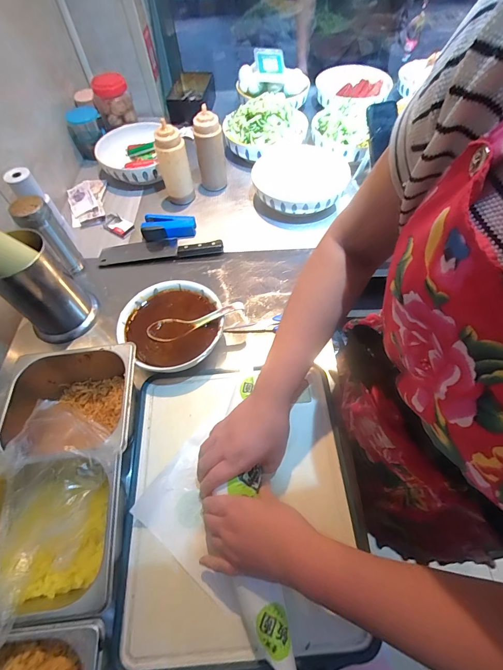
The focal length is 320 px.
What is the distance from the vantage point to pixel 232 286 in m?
0.65

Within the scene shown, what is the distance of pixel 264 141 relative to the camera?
0.83m

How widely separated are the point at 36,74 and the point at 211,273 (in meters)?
0.56

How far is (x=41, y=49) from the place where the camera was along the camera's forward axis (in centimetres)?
71.1

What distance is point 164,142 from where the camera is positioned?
675 millimetres

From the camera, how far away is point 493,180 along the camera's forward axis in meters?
0.18

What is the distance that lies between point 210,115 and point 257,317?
1.562 feet

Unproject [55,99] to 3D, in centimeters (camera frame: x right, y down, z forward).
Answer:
(-47.0, -56.6, 76.1)

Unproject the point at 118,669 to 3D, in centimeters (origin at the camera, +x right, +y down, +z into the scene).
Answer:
(-14.6, 36.7, 34.8)

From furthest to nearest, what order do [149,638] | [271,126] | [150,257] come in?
[271,126] > [150,257] > [149,638]

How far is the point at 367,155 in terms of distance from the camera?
76.2cm

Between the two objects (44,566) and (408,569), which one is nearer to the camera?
(408,569)

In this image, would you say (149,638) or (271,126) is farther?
(271,126)

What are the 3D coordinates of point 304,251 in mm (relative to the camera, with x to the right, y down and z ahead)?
(114, -180, 685)

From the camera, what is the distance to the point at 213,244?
27.15 inches

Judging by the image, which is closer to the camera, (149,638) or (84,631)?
(84,631)

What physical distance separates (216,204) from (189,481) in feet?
2.12

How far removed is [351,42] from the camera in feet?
3.71

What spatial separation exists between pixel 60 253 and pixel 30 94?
1.166 ft

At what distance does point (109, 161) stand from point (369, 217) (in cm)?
77.7

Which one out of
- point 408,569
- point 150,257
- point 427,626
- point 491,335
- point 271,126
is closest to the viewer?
point 491,335

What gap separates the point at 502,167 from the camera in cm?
17.6

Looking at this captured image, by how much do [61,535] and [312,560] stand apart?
27.1cm
